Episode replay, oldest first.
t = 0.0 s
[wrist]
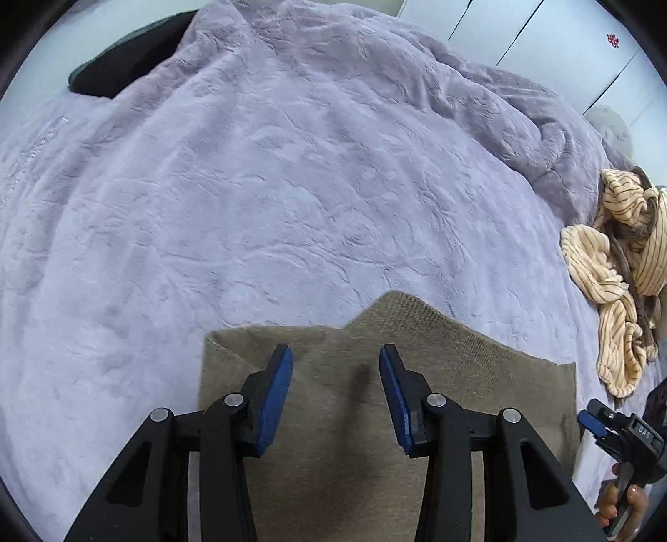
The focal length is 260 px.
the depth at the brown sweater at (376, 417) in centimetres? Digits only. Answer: 11.5
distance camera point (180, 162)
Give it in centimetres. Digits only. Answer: 16.0
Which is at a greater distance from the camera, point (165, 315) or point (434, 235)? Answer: point (434, 235)
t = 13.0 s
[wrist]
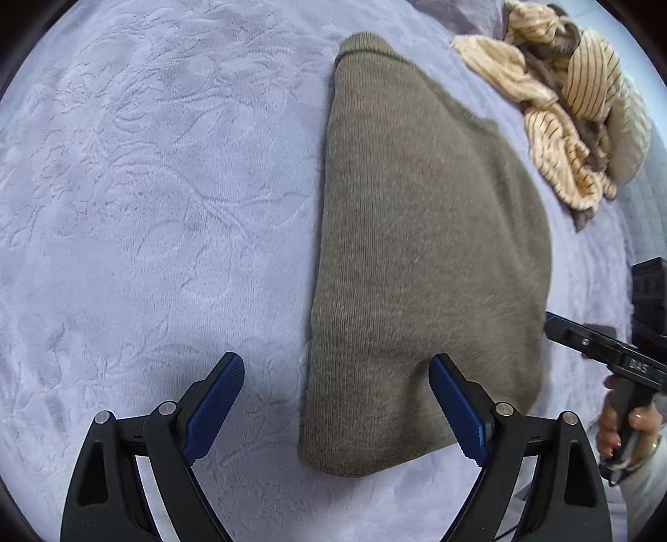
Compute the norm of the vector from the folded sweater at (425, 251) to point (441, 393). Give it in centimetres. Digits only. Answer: 7.2
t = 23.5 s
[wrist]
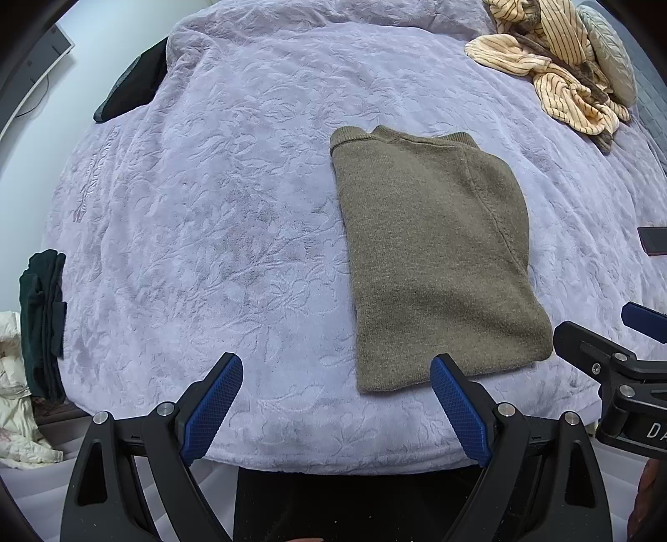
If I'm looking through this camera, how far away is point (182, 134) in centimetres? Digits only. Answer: 30.5
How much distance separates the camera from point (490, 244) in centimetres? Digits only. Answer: 21.6
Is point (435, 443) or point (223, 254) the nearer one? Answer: point (435, 443)
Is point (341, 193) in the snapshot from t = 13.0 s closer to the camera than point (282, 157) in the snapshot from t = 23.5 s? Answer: yes
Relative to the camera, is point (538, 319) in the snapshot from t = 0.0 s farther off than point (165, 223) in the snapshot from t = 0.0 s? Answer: yes
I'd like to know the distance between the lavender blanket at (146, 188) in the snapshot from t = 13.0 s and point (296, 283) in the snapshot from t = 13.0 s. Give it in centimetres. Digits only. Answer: 9.4
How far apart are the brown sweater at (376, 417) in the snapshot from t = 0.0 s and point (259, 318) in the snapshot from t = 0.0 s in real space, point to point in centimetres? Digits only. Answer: 8.6
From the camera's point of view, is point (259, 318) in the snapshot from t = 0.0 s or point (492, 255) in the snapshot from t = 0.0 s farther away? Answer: point (492, 255) in the snapshot from t = 0.0 s
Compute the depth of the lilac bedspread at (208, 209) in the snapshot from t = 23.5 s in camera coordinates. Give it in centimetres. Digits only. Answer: 27.7
